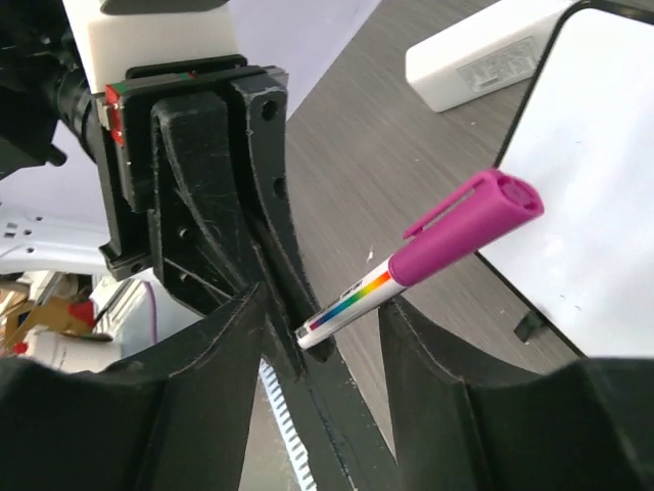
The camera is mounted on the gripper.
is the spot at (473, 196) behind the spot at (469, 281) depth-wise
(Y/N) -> N
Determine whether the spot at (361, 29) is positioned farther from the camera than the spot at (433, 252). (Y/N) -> Y
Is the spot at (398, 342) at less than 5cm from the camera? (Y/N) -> N
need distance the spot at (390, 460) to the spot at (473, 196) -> 38.2cm
